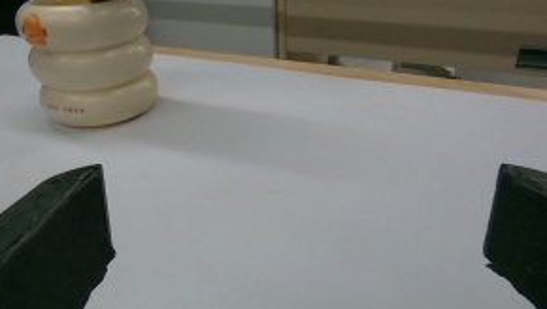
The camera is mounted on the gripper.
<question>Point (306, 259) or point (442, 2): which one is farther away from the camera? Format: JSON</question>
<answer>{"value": "point (442, 2)"}</answer>
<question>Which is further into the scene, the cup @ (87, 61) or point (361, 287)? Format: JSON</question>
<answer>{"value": "cup @ (87, 61)"}</answer>
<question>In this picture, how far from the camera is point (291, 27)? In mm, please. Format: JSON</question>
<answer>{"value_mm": 1537}</answer>
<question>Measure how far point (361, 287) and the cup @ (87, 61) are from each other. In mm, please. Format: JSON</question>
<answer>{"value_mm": 258}</answer>
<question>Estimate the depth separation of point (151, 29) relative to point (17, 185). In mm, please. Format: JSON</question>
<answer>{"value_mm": 1466}</answer>
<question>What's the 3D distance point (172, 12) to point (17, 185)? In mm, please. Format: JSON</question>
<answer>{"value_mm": 1537}</answer>
